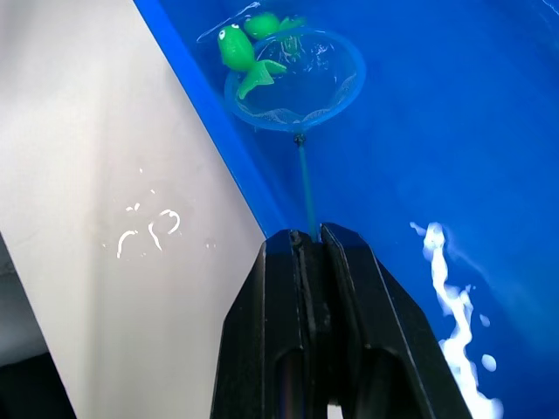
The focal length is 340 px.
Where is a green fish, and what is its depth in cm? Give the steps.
Position in the image: (236, 47)
Edges: (232, 24), (263, 84)
Span in pixels = √((263 − 232)² + (84 − 24)²) = 68 px
True span ≈ 3.1 cm
Distance from the camera = focal length × true span / span in pixels = 340 × 3.1 / 68 = 15.5 cm
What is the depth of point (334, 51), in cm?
16.6
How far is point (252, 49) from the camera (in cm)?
16.6
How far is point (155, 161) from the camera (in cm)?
22.0
